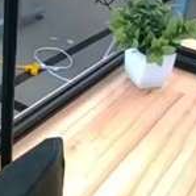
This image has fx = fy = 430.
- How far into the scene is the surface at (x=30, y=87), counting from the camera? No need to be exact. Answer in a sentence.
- The depth of the surface at (x=30, y=87) is 241 cm.
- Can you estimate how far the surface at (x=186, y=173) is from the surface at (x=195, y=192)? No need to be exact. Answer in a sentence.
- The vector from the surface at (x=195, y=192) to the surface at (x=186, y=173) has a length of 4 cm.
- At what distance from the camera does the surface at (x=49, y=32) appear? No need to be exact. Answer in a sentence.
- The estimated depth of the surface at (x=49, y=32) from the camera is 312 cm.
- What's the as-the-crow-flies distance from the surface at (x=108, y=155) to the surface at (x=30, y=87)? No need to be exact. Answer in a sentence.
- Measured in 3D, the distance from the surface at (x=108, y=155) to the surface at (x=30, y=87) is 188 cm.
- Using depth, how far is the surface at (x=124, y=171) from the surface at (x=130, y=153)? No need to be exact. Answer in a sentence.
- The distance separating the surface at (x=124, y=171) and the surface at (x=130, y=153) is roughly 4 cm.
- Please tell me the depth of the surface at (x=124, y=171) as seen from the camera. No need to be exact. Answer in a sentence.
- Measured from the camera, the surface at (x=124, y=171) is 55 cm away.
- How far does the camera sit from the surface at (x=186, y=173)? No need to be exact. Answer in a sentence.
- Measured from the camera, the surface at (x=186, y=173) is 56 cm away.
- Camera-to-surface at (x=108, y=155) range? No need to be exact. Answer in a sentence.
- Relative to the camera, the surface at (x=108, y=155) sits at a depth of 57 cm.
